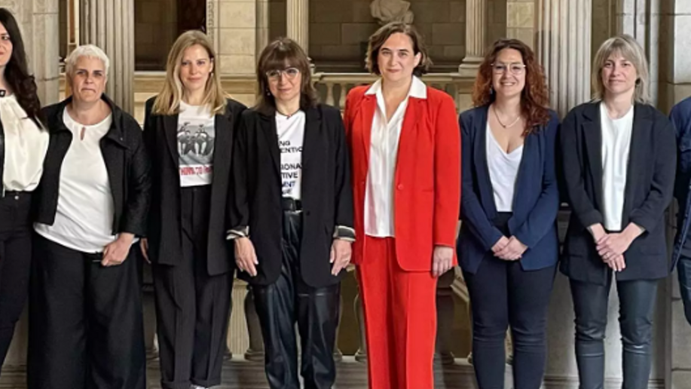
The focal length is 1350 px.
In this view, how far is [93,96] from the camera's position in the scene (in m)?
5.41

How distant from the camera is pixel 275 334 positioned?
5.45m

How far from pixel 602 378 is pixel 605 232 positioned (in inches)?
24.4

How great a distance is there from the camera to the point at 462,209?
217 inches

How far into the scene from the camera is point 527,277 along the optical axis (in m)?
5.49

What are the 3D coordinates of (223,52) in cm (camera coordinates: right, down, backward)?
(-128, -149, -1411)

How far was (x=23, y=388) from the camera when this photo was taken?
6.08m

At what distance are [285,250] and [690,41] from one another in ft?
6.42

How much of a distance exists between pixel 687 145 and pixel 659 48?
2.22ft

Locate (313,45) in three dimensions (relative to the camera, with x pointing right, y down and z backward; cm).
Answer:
(-41, -191, -1729)

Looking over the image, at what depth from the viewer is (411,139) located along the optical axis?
5.38m

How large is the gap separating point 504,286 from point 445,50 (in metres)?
11.9

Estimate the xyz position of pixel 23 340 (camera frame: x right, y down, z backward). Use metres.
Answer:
(-1.46, 0.66, -6.09)

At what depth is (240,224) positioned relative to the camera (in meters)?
5.40

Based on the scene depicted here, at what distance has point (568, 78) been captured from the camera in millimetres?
6070

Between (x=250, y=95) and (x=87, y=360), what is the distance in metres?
8.46

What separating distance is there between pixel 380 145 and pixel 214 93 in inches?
27.7

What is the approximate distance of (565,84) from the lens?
19.9 feet
